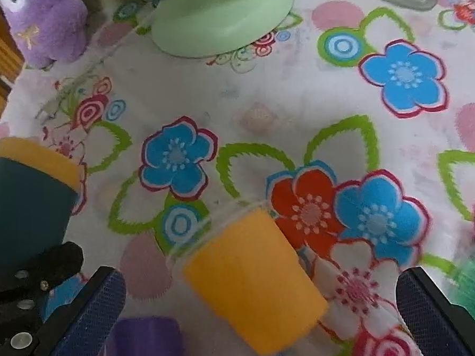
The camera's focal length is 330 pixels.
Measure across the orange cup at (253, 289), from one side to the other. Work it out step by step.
Physical span ≈ 5.7 cm
Edges: (218, 316), (297, 256)
Span in the image = sqrt((297 - 218)^2 + (316 - 256)^2) = 99 px
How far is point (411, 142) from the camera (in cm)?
24.4
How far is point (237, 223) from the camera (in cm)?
17.4
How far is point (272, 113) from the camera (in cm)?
27.9
